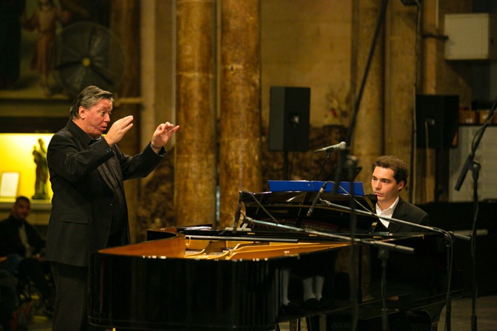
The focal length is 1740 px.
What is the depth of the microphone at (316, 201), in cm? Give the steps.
Edge pixels: (326, 181), (307, 216)
Real size parallel to the image plane ~ 21.1 cm
Size in the image = sqrt((326 - 307)**2 + (216 - 181)**2) = 40 px
Depth = focal length * real size / size in the image = 1740 * 21.1 / 40 = 917.9 cm
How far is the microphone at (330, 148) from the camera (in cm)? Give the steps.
Edge pixels: (313, 151), (346, 146)
Real size parallel to the image plane ~ 17.6 cm
Size in the image = sqrt((346 - 313)**2 + (151 - 146)**2) = 33 px
Depth = focal length * real size / size in the image = 1740 * 17.6 / 33 = 928.0 cm
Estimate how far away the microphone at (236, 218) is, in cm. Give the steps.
Edge pixels: (240, 200), (234, 233)
Real size parallel to the image plane ~ 16.6 cm
Size in the image = sqrt((240 - 234)**2 + (233 - 200)**2) = 34 px
Depth = focal length * real size / size in the image = 1740 * 16.6 / 34 = 849.5 cm
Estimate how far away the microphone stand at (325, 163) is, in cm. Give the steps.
Edge pixels: (330, 150), (317, 180)
Real size parallel to the image plane ~ 18.2 cm
Size in the image = sqrt((330 - 317)**2 + (180 - 150)**2) = 33 px
Depth = focal length * real size / size in the image = 1740 * 18.2 / 33 = 959.6 cm
